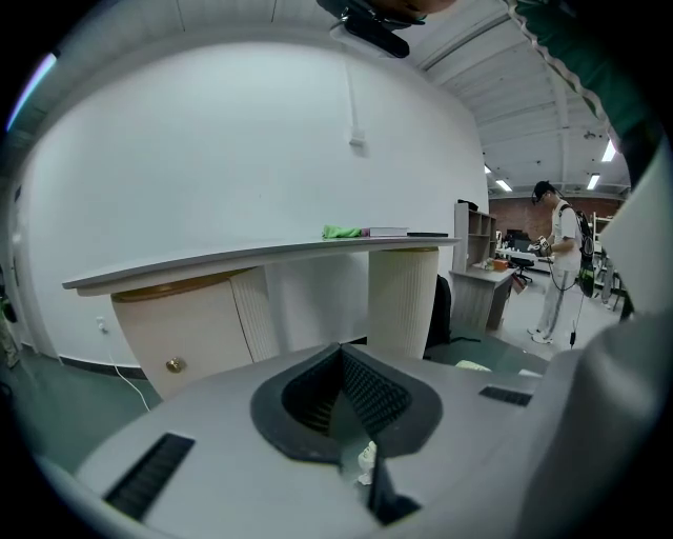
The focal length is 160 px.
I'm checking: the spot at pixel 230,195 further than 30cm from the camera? Yes.
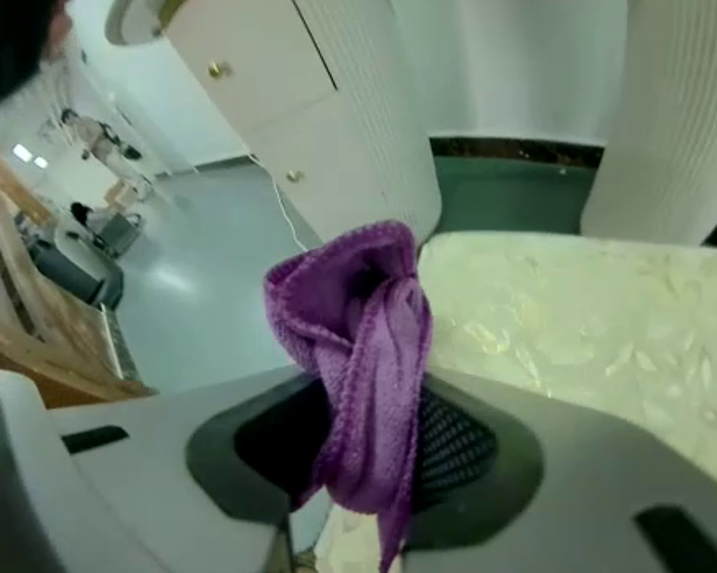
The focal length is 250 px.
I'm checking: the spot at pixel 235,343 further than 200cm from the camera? No.
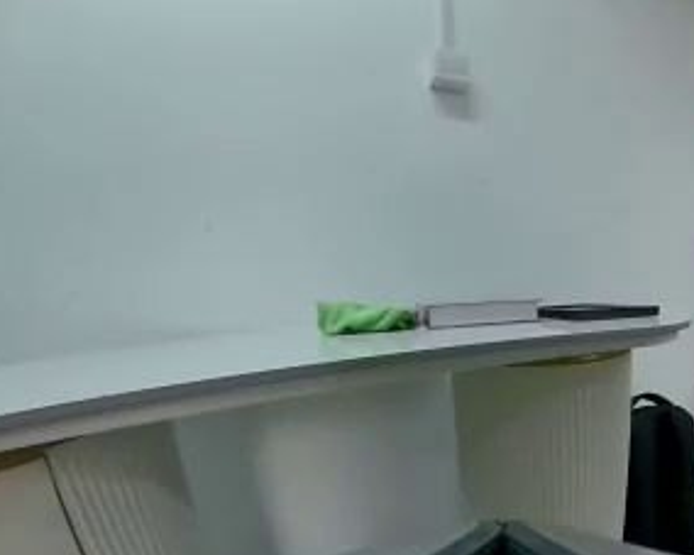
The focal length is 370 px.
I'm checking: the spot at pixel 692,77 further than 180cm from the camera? No.
